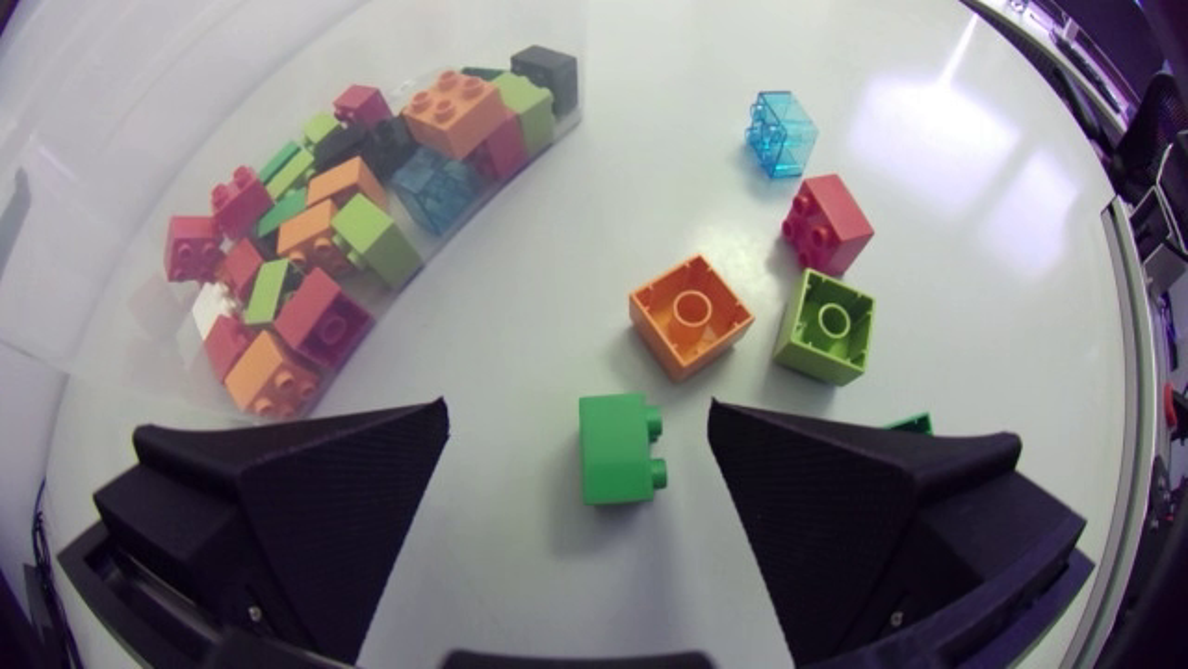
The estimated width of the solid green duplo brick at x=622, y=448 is 0.02 meters.
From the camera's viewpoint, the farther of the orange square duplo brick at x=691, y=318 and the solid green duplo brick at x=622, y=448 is the orange square duplo brick.
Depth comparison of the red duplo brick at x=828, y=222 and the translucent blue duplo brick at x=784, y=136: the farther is the translucent blue duplo brick.
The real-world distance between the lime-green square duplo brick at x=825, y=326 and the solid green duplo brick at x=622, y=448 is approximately 0.09 meters.
